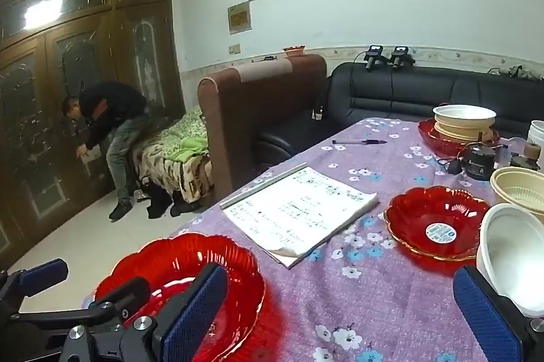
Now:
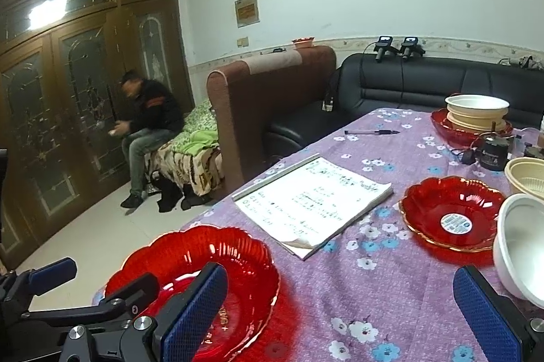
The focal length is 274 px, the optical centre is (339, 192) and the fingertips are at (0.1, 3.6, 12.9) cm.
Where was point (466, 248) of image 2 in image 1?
[450, 257]
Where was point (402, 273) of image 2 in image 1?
[386, 282]
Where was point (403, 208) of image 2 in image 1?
[388, 218]
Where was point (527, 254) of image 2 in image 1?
[511, 262]
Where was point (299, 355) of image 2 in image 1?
[284, 361]
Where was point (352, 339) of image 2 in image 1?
[336, 346]
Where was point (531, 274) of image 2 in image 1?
[515, 282]
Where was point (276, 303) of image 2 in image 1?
[261, 310]
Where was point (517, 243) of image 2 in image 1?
[501, 252]
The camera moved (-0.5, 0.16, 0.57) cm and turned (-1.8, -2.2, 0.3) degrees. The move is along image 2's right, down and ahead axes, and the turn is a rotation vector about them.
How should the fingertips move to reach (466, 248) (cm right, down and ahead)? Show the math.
In image 1: (450, 257)
Lens distortion: too large to triangulate
Depth ≈ 27.3 cm
Right of the camera ≈ 13.9 cm
Down from the camera ≈ 6.2 cm
From the fingertips = (right, down, depth) − fingertips = (13.9, 6.2, 27.3) − (0.1, 3.6, 12.9) = (13.8, 2.6, 14.4) cm
Between the fingers? no
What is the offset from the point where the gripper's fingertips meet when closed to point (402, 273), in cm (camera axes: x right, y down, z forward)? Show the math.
In image 1: (386, 282)
Lens distortion: small
Corrected for the turn = (386, 282) rotated by (1.8, 2.2, -0.3) degrees = (397, 273)
Shift in x = 397 − 402 = -5 px, too small to triangulate
Depth ≈ 28.2 cm
Right of the camera ≈ 6.8 cm
Down from the camera ≈ 8.8 cm
From the fingertips = (right, down, depth) − fingertips = (6.8, 8.8, 28.2) − (0.1, 3.6, 12.9) = (6.7, 5.2, 15.3) cm
Between the fingers? no
